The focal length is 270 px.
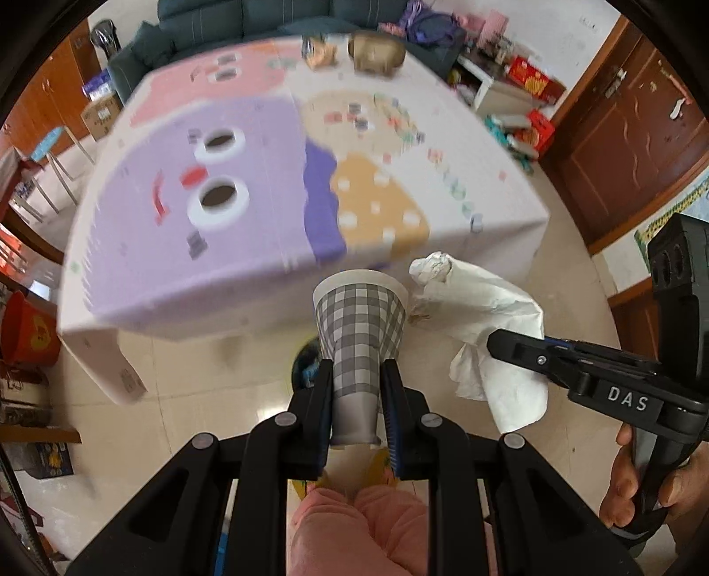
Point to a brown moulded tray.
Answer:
(376,51)

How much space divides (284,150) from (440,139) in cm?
21.4

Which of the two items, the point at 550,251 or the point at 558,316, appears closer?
the point at 558,316

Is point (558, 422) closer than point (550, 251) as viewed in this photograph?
Yes

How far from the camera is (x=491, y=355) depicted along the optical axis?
153 mm

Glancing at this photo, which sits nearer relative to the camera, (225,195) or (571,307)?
(225,195)

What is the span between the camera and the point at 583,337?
1.050m

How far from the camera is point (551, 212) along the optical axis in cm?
130.0

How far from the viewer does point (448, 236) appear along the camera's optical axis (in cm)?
26.9

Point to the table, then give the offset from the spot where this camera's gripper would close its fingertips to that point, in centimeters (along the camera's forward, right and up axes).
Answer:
(508,177), offset (18.9, 22.6, 21.3)

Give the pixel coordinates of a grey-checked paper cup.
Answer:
(360, 328)

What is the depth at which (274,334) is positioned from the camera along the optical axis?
0.848 meters

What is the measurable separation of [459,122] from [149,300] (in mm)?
487

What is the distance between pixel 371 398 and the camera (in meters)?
0.096

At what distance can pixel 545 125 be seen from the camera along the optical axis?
118.5 cm

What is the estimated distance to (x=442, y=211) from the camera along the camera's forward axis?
271 mm

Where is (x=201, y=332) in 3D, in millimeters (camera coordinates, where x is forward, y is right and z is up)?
(306, -192, -41)

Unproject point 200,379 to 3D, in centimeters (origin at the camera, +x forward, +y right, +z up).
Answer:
(76.2, -49.8, -26.0)

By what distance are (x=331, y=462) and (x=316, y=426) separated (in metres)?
0.811

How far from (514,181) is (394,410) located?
1.257 ft
